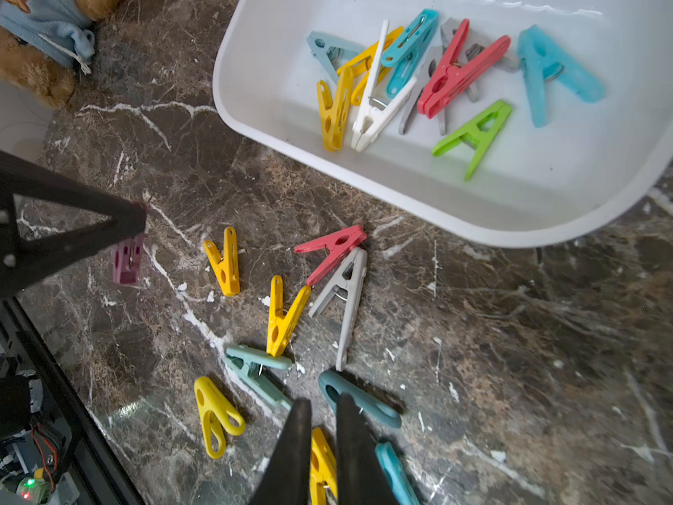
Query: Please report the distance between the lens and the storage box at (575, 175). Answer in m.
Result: Approx. 0.164 m
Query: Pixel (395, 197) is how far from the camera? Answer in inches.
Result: Approx. 5.4 in
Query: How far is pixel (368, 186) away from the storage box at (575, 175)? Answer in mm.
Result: Approx. 119 mm
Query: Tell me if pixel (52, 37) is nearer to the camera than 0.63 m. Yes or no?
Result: Yes
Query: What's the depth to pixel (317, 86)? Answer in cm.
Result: Approx. 22.5 cm
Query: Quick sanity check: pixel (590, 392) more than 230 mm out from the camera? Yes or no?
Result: No
